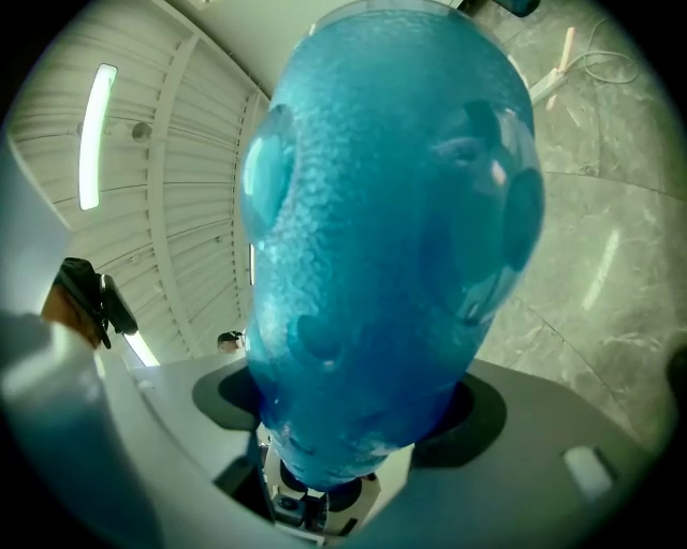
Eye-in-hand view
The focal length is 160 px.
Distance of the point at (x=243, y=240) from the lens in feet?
approximately 11.8 ft
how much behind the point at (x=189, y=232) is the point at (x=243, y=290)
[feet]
approximately 6.7 ft
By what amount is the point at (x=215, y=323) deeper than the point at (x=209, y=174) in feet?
approximately 3.1 ft
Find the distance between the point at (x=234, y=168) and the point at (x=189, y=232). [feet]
approximately 5.2 ft
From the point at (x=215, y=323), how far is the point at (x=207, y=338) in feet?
approximately 1.3 ft
